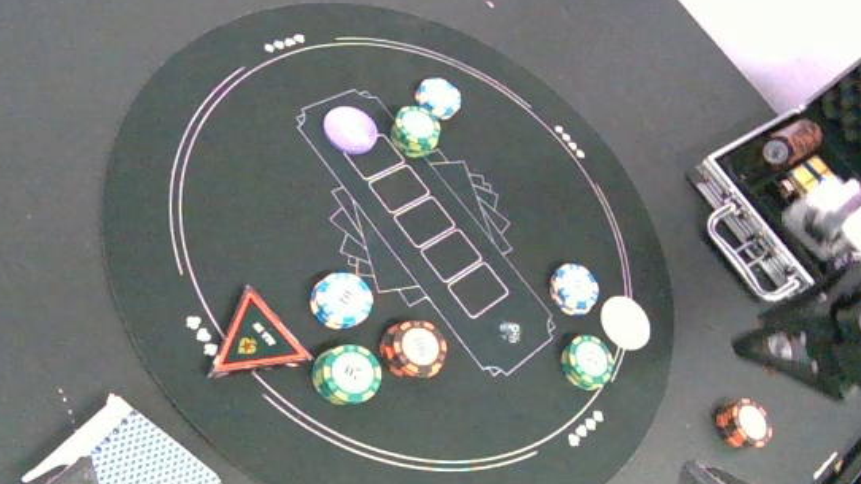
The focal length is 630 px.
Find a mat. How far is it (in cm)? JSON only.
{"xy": [193, 219], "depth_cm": 44.6}
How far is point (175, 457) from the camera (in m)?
0.342
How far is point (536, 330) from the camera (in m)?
0.502
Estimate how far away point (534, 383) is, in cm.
48.0
